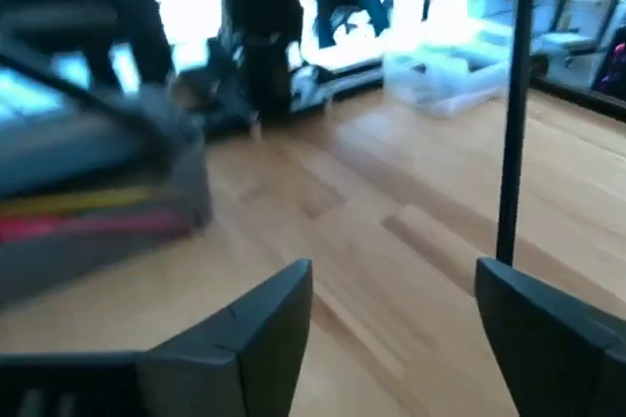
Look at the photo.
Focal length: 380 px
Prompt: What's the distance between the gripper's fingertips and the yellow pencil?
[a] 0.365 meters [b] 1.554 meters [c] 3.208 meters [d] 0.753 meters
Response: [a]

